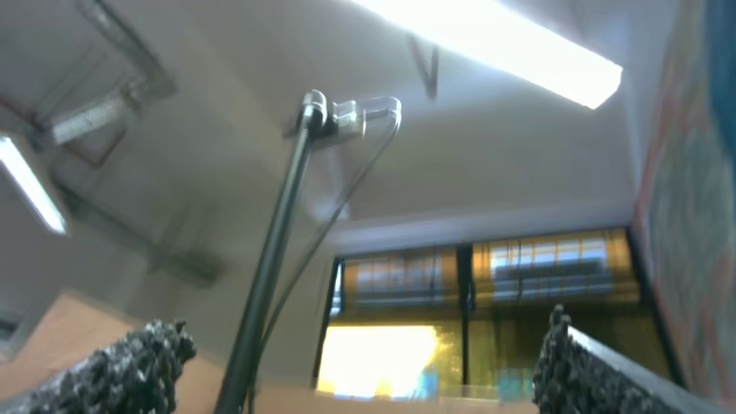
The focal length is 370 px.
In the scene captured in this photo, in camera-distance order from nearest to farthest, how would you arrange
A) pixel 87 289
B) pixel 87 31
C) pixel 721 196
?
pixel 721 196, pixel 87 31, pixel 87 289

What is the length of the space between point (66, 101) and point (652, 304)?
417.5 cm

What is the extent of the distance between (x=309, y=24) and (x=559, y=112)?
5.468 ft

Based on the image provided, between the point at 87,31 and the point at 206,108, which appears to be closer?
the point at 87,31

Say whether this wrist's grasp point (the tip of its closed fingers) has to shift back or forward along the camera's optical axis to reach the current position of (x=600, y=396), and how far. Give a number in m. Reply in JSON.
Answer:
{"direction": "back", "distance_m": 0.021}

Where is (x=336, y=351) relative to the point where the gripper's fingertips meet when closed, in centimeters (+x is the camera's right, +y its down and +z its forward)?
(-24.4, 122.6, 312.4)

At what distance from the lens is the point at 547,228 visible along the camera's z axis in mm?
3014

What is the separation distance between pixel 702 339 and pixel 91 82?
144.06 inches

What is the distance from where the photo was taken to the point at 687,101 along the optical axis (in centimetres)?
162.7

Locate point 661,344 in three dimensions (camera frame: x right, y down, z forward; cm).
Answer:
(188.3, 88.1, 234.1)

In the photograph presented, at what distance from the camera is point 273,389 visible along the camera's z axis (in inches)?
45.81

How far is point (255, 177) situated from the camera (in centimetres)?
322.9

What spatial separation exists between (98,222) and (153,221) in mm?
506

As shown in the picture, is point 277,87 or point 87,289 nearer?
point 277,87

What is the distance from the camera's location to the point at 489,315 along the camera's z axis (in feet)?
9.46

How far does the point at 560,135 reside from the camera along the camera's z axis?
2.54 m

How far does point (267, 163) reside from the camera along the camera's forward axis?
3.08 metres

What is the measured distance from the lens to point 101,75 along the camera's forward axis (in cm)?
236.0

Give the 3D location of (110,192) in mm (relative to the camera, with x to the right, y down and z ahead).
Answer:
(-2357, -119, 3439)

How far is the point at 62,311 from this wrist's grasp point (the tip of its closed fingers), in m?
1.11

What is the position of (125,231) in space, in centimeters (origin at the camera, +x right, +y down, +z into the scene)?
(-227.2, 25.1, 352.6)

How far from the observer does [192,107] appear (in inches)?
105.06

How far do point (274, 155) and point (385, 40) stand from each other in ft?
4.30

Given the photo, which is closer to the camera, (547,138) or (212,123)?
(547,138)

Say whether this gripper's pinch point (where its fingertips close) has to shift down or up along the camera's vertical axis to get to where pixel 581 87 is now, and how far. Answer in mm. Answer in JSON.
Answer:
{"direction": "up", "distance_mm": 635}

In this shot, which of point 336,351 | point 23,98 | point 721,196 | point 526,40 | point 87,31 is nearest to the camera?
point 721,196

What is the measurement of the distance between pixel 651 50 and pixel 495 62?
87.9 centimetres
